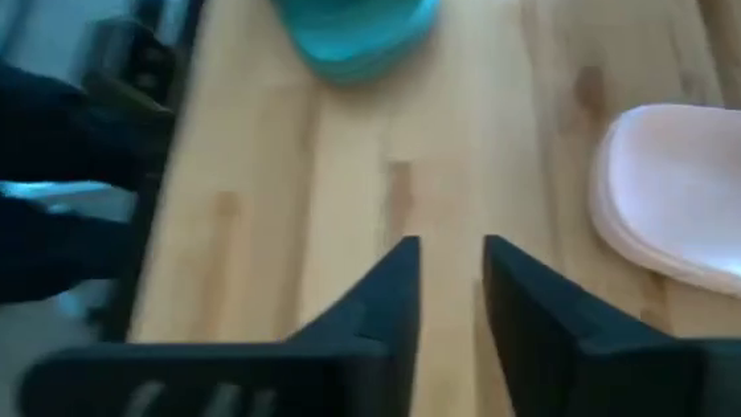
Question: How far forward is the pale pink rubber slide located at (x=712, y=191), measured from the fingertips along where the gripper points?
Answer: 0.095 metres

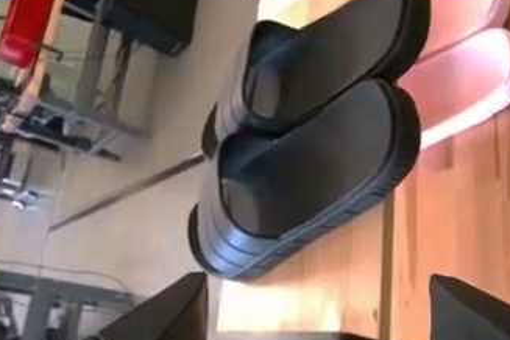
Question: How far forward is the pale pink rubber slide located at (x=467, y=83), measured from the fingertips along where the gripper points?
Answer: 0.390 metres

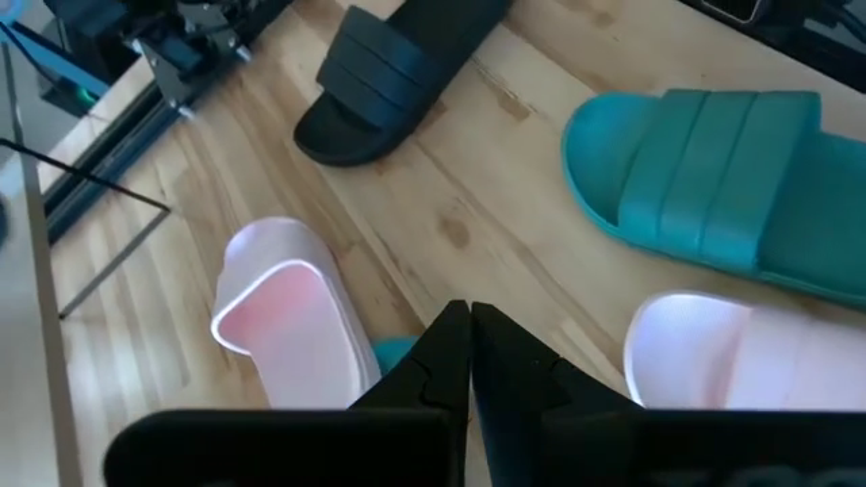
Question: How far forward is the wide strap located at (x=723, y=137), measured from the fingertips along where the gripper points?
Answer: 0.147 metres

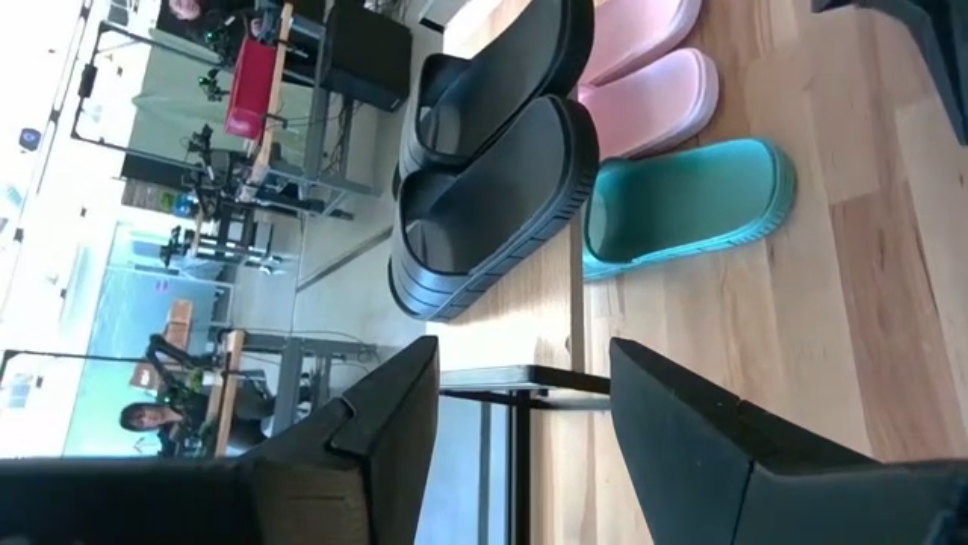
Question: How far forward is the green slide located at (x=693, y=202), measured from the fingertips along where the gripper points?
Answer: 0.290 metres

